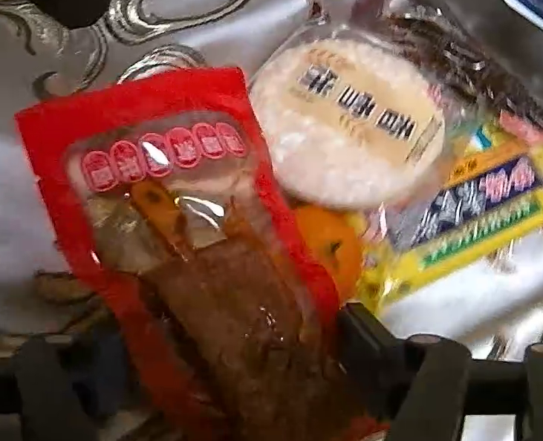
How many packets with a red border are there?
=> Just one.
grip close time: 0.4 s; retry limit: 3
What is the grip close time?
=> The grip close time is 0.4 s.
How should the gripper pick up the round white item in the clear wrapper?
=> Grip it gently, since it could be crushed or broken if squeezed hard.
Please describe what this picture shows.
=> A close view of packaged snacks on a shiny, silvery patterned surface, including a red-edged clear pouch with brown food inside, a wrapped round white item and a yellow packet, with dark gripper parts at the bottom corners.
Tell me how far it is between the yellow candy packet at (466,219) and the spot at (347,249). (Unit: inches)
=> 2.1 inches
